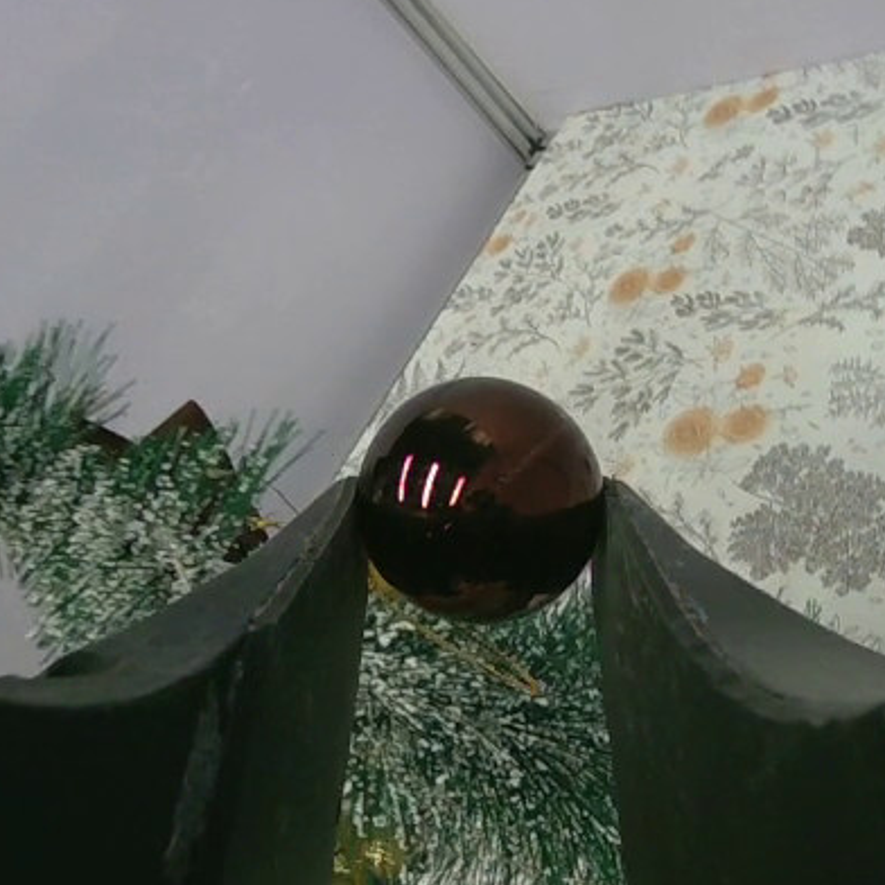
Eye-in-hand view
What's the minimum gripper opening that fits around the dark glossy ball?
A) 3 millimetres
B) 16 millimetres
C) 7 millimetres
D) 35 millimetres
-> D
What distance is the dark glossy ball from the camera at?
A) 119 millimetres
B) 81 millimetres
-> A
